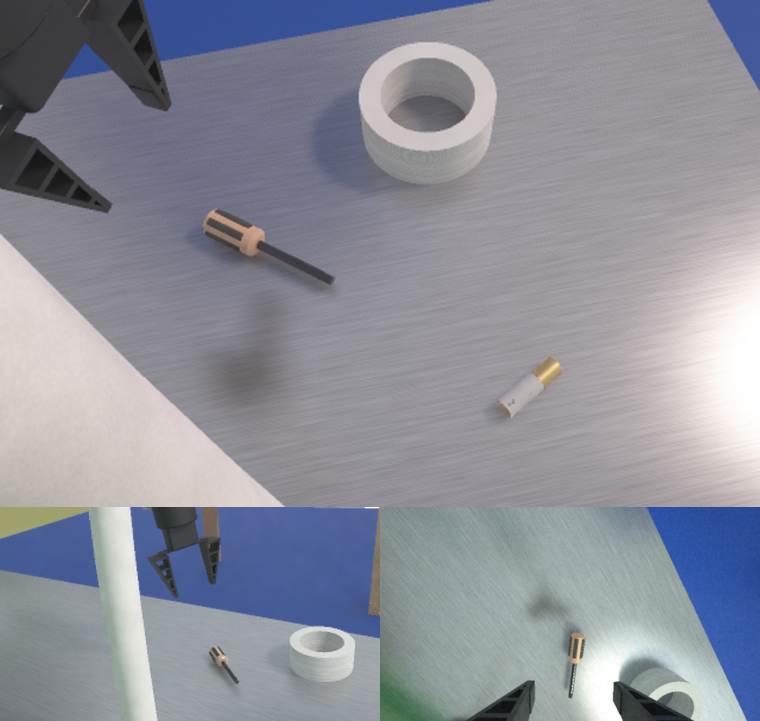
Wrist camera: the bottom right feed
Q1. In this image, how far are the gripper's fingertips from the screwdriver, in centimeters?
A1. 13.2

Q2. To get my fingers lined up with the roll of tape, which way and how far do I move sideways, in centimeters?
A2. 16.0 right

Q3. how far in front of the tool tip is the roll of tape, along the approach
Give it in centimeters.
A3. 12.9

